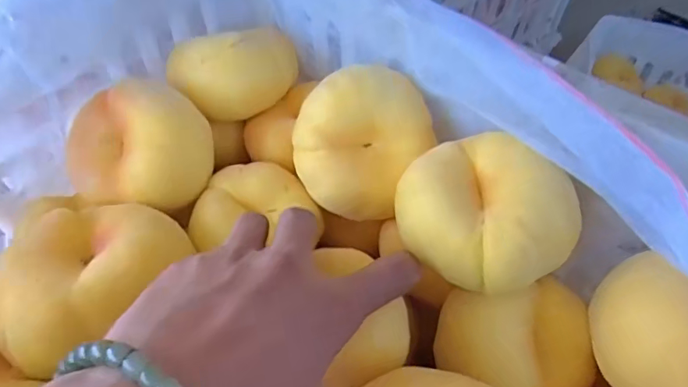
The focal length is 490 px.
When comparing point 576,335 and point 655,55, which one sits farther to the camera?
point 655,55

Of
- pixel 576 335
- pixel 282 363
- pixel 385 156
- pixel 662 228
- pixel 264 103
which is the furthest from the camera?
pixel 264 103

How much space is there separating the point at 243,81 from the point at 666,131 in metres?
0.22

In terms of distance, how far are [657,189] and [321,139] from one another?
0.507 ft

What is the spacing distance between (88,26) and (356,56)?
6.15 inches

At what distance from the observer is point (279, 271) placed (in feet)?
0.57

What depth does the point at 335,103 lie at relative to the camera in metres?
0.26

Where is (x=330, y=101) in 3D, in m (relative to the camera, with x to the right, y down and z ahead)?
(-0.007, -0.049, 0.260)

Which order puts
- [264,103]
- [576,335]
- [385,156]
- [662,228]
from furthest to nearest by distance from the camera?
1. [264,103]
2. [385,156]
3. [576,335]
4. [662,228]

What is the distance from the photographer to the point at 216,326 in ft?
0.49

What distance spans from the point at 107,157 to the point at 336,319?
175 mm

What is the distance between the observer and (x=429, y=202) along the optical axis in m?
0.22

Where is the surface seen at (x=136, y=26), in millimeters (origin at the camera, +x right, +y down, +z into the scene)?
(-129, -104, 303)

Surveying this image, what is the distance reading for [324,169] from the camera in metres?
0.27

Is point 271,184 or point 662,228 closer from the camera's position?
point 662,228

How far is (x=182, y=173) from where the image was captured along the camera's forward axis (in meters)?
0.28

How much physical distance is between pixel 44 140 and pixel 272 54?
0.470 feet

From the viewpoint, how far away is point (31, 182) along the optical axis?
0.988 feet

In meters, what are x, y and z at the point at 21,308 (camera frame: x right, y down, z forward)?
(-0.136, 0.049, 0.206)

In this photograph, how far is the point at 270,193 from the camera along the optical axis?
28.2 cm

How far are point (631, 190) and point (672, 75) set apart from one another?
678mm

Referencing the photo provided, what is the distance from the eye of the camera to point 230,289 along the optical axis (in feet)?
0.54
